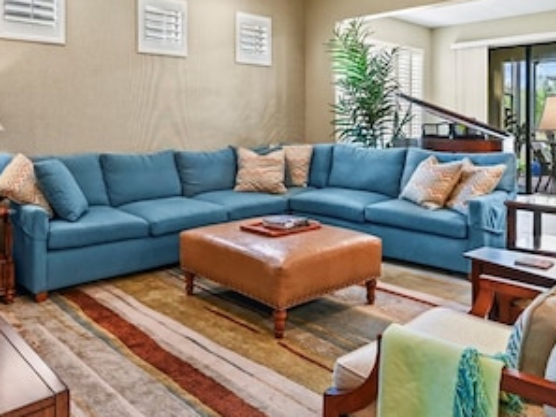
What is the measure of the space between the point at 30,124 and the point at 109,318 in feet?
6.00

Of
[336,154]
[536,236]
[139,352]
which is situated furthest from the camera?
[336,154]

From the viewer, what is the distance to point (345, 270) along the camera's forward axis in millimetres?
3227

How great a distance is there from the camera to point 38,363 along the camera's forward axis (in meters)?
1.06

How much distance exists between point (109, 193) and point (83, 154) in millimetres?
401

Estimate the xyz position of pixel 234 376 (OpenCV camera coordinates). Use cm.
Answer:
(-21, 75, 247)

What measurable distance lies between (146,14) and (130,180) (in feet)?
5.32

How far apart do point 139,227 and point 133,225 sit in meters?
0.05

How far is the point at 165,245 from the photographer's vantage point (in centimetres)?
392

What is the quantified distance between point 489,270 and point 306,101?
165 inches

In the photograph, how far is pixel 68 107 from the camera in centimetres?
407

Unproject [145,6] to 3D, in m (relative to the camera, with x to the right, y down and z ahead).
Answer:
(-1.24, -1.89, 4.54)

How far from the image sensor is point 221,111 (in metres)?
5.49

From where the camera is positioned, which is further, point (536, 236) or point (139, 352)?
point (536, 236)

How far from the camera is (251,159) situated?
5.08 m

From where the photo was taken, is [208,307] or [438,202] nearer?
[208,307]

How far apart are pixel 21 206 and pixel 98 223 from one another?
1.70 ft

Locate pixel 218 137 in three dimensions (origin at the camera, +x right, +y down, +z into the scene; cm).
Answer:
(-66, -78, 551)

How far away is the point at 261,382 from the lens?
245 cm

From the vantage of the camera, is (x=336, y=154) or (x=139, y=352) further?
(x=336, y=154)

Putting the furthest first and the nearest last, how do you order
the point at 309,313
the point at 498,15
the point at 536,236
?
the point at 498,15 > the point at 536,236 > the point at 309,313

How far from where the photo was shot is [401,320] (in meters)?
3.26

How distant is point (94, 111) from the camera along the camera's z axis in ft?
14.0
